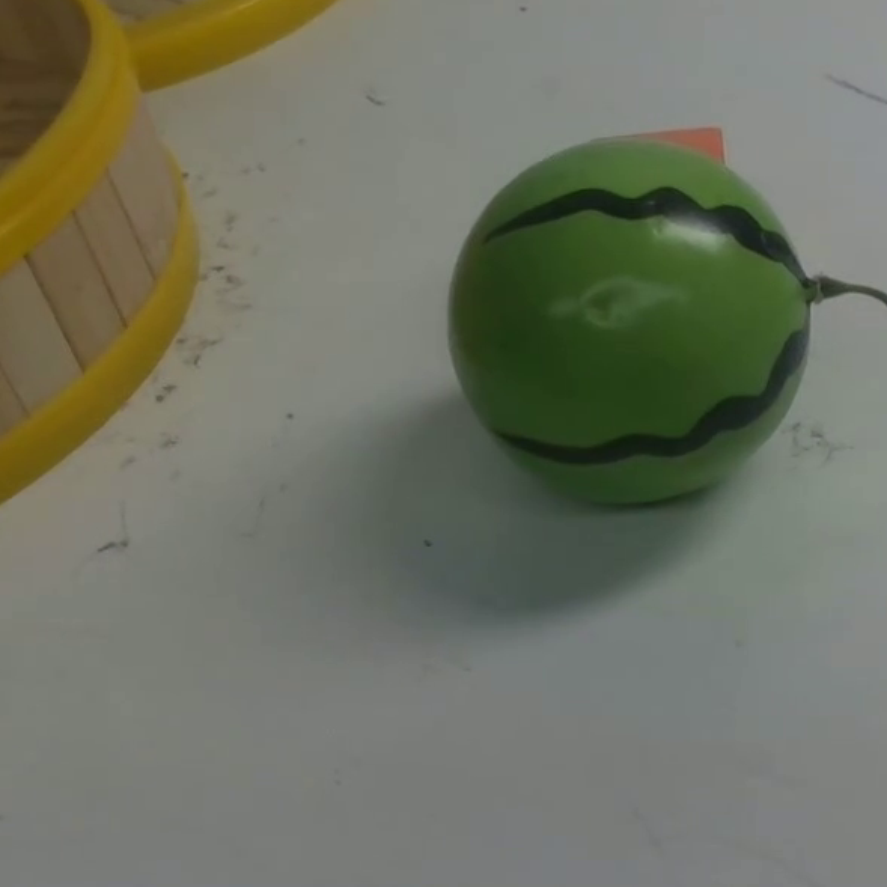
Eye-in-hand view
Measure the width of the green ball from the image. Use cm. 7.2 centimetres
